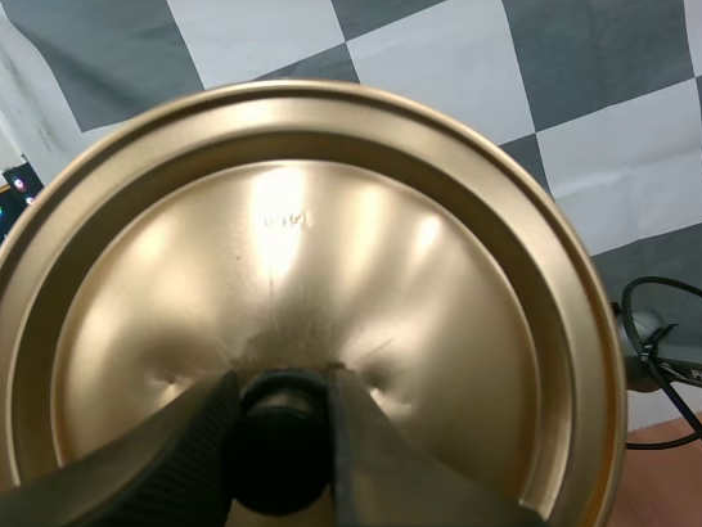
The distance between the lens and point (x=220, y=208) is 152 millimeters.
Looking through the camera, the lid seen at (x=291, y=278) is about 147 millimeters away.
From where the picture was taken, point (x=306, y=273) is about 147 millimeters away.
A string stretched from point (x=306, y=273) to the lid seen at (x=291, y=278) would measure 5 millimeters.
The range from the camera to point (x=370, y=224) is 151 millimeters.
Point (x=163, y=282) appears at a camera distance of 148 millimeters.
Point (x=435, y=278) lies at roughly 151 millimeters from the camera.
